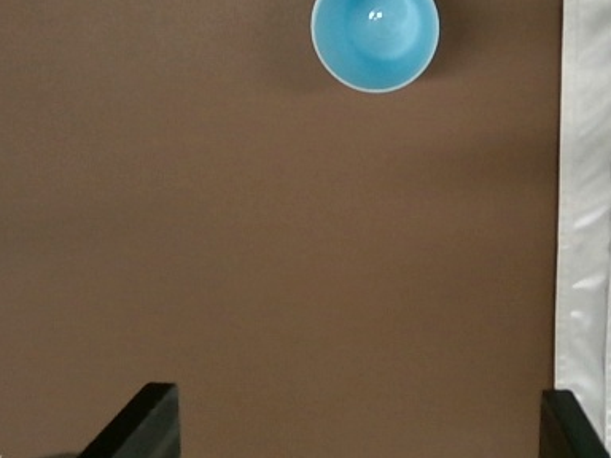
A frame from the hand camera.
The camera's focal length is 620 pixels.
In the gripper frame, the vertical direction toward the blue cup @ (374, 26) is up.
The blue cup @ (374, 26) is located 32.6 centimetres from the end effector's fingertips.
